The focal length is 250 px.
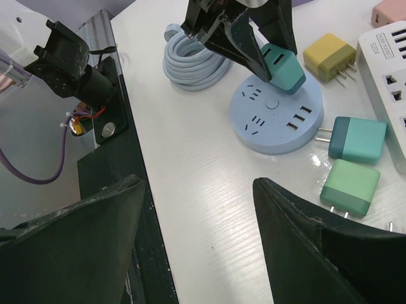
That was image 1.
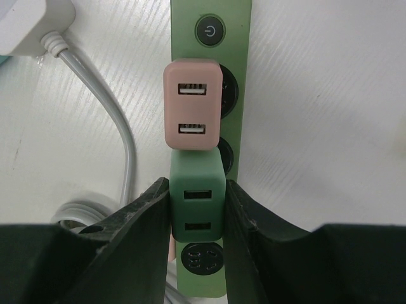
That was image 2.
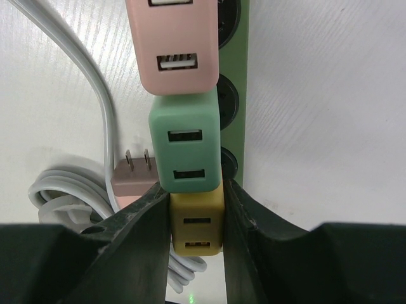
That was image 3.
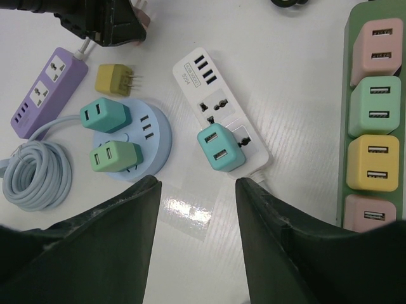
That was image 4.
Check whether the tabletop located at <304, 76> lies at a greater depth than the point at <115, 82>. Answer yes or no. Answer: no
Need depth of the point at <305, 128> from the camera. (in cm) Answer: approximately 26.6 centimeters
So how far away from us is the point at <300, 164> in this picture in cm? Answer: approximately 26.5 centimeters
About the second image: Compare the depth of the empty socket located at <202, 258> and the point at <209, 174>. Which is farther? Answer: the empty socket located at <202, 258>
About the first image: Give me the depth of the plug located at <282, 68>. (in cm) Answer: approximately 23.7 centimeters
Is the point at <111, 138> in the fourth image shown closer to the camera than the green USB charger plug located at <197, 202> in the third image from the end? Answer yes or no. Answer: no
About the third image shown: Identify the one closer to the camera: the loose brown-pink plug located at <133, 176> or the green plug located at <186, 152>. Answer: the green plug
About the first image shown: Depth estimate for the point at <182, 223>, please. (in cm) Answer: approximately 32.2 centimeters
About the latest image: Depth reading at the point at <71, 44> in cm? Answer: approximately 41.7 centimeters
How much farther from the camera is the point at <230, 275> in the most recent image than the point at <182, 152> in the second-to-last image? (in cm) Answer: 18.7 centimeters
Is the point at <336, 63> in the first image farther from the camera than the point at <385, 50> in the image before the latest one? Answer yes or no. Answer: yes
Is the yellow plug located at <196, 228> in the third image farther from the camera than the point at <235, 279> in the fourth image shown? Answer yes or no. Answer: no
